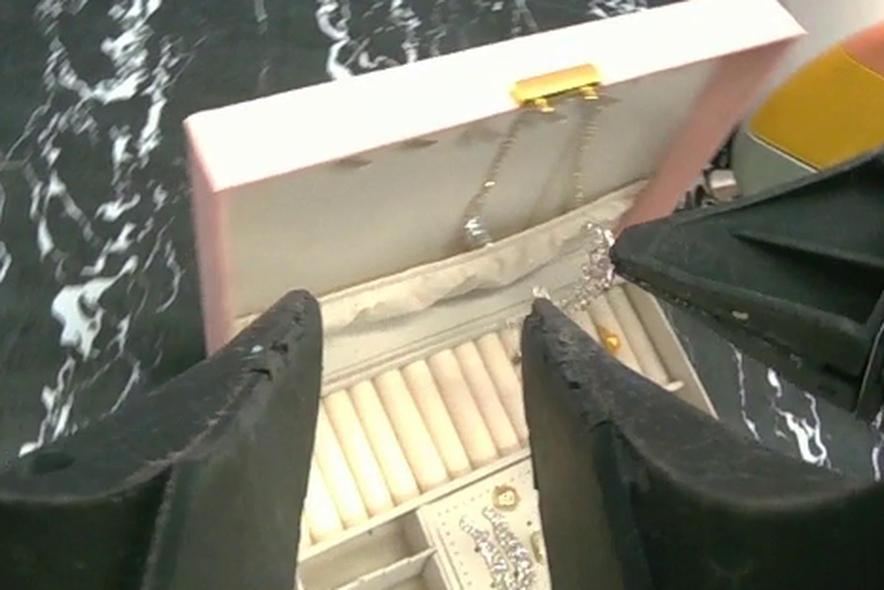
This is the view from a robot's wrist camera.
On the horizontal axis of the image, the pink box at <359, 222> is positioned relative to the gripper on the left.
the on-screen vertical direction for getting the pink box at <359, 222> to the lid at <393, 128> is up
